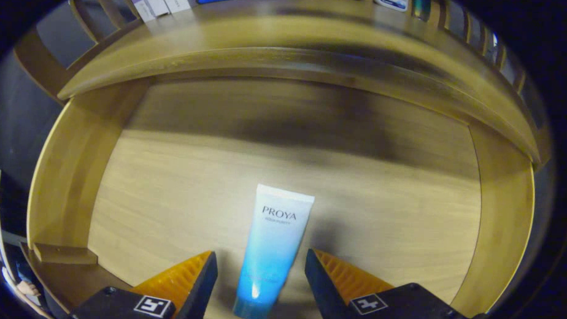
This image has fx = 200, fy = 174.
Check if point (188, 188) is closer to camera than point (273, 92).
Answer:
Yep
Camera-wise, point (185, 63) or point (227, 203), which is closer?
Answer:
Point (185, 63)
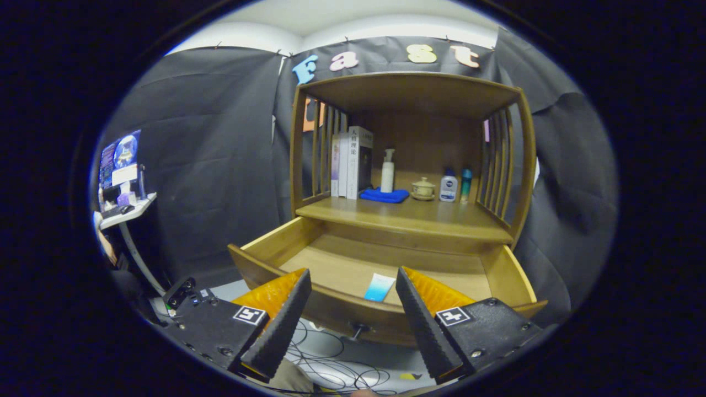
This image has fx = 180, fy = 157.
Check if the blue cloth at (384, 195) is closer to camera than the small blue packet at (379, 288).
Answer:
Nope
Camera-wise, point (455, 207) or the open drawer at (336, 312), which is closer?
Answer:
The open drawer at (336, 312)
